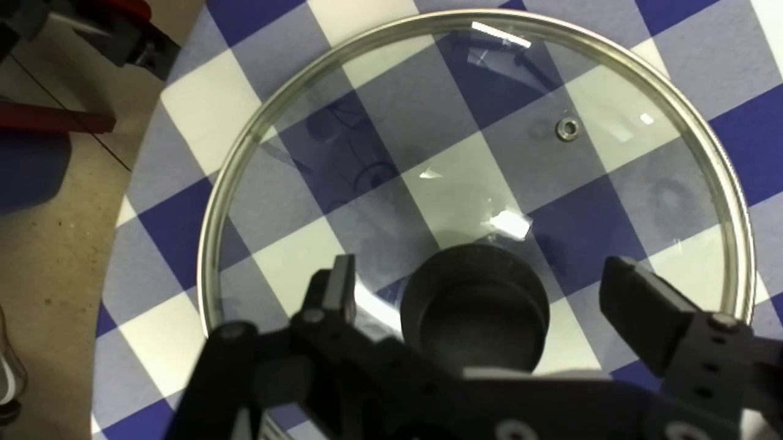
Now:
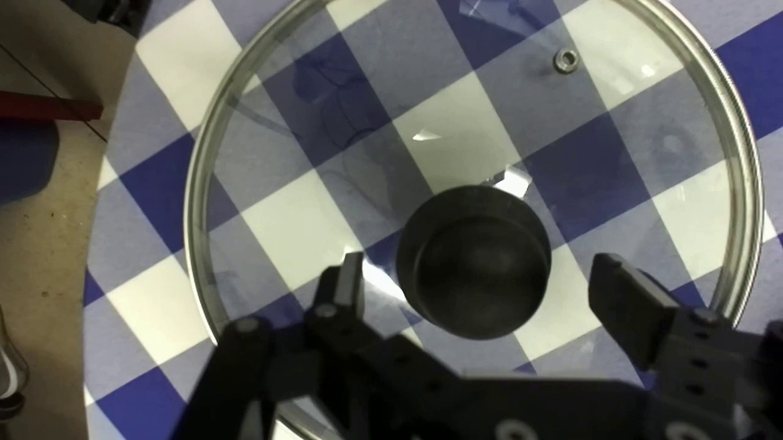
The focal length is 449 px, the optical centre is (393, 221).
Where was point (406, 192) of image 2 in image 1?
[411, 243]
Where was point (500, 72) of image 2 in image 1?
[505, 134]
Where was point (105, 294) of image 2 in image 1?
[117, 327]
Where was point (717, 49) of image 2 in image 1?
[711, 121]
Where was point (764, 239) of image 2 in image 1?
[757, 301]
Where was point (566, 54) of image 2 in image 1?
[568, 123]
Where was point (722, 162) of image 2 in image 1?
[716, 226]
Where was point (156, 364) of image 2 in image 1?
[163, 396]
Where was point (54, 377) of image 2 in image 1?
[52, 385]
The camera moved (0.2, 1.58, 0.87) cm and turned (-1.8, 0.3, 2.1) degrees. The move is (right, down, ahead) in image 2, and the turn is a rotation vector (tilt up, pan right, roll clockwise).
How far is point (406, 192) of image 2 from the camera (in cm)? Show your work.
In image 1: (411, 243)
Lens distortion: small
With the camera's turn undone = (411, 243) rotated by (1.8, -0.3, -2.1) degrees = (409, 228)
Shift in y = 228 - 192 = 36 px
Pixels from centre = 228 - 221 = 7 px
Depth = (focal length * move down - pixels from centre * move ahead) / shift = (449 * 1.58 - 7 * 0.87) / 36 = (709.42 - 6.09) / 36 = 703.33 / 36 = 19.5 cm
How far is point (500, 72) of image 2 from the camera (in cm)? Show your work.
In image 1: (505, 134)
Lens distortion: small
With the camera's turn undone = (505, 134) rotated by (1.8, -0.3, -2.1) degrees = (500, 115)
Shift in y = 115 - 72 = 43 px
Pixels from centre = 115 - 221 = -106 px
Depth = (focal length * move down - pixels from centre * move ahead) / shift = (449 * 1.58 - (-106) * 0.87) / 43 = (709.42 - (-92.22)) / 43 = 801.64 / 43 = 18.6 cm
